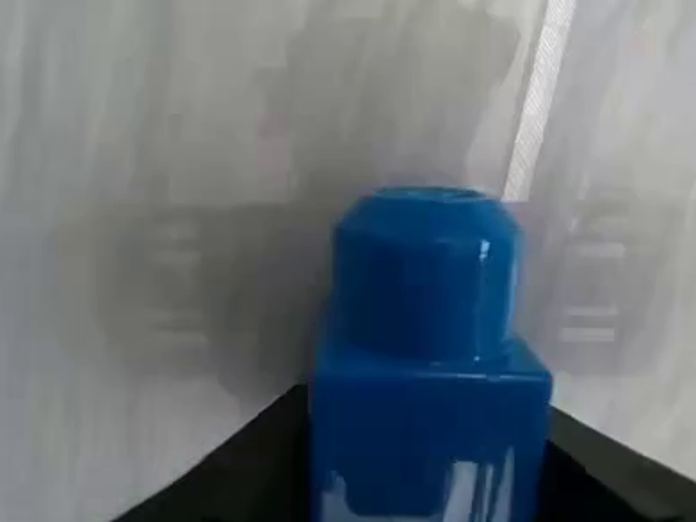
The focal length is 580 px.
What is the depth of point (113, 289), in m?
0.10
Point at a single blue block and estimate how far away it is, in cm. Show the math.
Location: (428, 401)
Endpoints: (310, 397), (548, 402)
Size in the image = √((548 − 310)² + (402 − 397)²) = 238 px
Actual size ≈ 3.0 cm
Distance from the camera = focal length × actual size ÷ size in the image = 580 × 3.0 ÷ 238 = 7.3 cm
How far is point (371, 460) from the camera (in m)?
0.07
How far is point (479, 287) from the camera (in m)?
0.07
